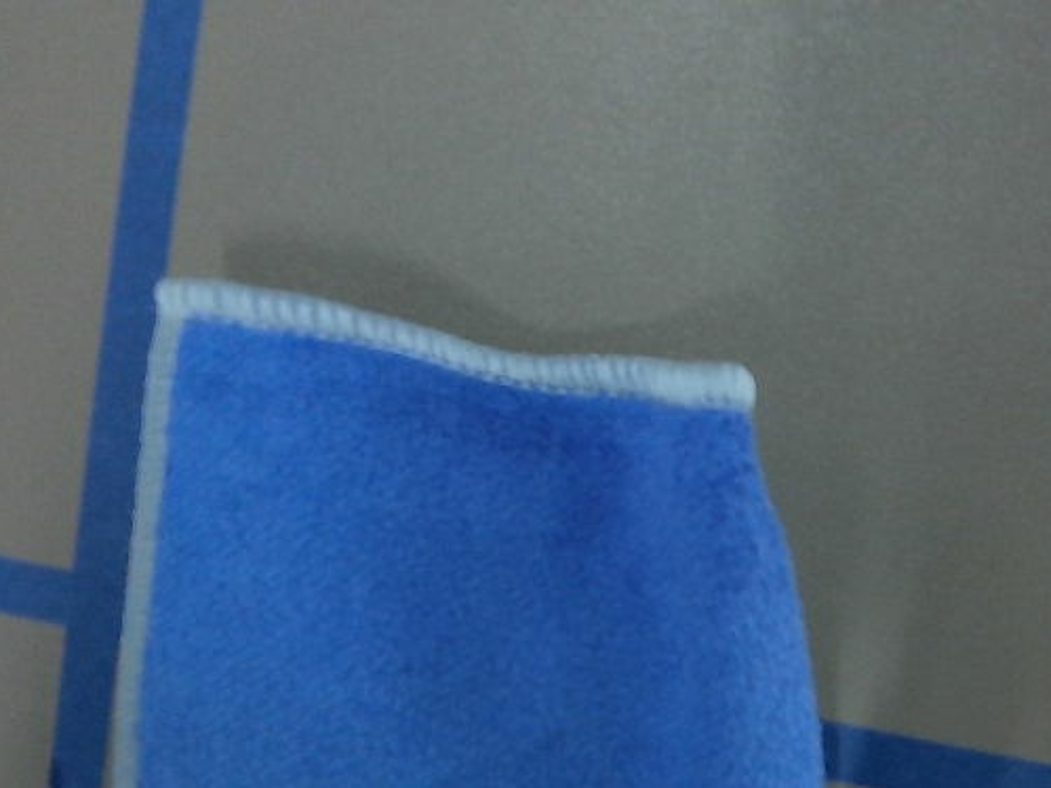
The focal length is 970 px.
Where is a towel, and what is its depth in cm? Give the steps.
Position in the image: (460, 675)
Edges: (121, 645), (805, 645)
Span in the image = 805 - 121 = 684 px
Physical span ≈ 11.1 cm
Depth = focal length · physical span / span in the image = 970 · 11.1 / 684 = 15.7 cm
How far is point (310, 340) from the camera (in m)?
0.153
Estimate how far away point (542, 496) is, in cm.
15.2
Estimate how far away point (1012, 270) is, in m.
0.154
